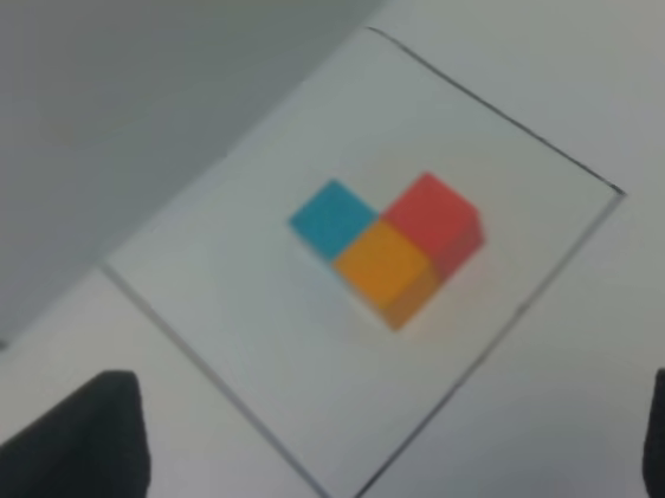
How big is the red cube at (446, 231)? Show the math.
Physical span ≈ 5.4 cm
Edges: (406, 191), (469, 255)
Span in the image = √((469 - 406)² + (255 - 191)²) = 90 px
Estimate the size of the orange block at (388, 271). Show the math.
Physical span ≈ 5.5 cm
Edges: (356, 238), (422, 305)
Span in the image = √((422 - 356)² + (305 - 238)²) = 94 px
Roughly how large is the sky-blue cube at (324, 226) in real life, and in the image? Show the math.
Physical span ≈ 4.0 cm
Edges: (308, 243), (355, 196)
Span in the image = √((355 - 308)² + (243 - 196)²) = 66 px
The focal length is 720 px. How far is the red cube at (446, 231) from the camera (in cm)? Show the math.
Depth = focal length · physical span / span in the image = 720 · 5.4 / 90 = 43.2 cm
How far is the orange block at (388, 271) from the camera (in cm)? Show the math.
Depth = focal length · physical span / span in the image = 720 · 5.5 / 94 = 42.1 cm
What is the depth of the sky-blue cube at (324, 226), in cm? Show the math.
Depth = focal length · physical span / span in the image = 720 · 4.0 / 66 = 43.6 cm
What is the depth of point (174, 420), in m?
0.434
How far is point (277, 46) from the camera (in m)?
0.503
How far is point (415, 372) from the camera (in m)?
0.412
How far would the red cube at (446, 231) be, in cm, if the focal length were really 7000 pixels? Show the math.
Depth = focal length · physical span / span in the image = 7000 · 5.4 / 90 = 420.0 cm
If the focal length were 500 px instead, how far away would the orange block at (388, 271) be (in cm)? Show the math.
Depth = focal length · physical span / span in the image = 500 · 5.5 / 94 = 29.3 cm
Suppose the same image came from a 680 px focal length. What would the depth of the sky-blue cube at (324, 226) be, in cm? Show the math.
Depth = focal length · physical span / span in the image = 680 · 4.0 / 66 = 41.2 cm
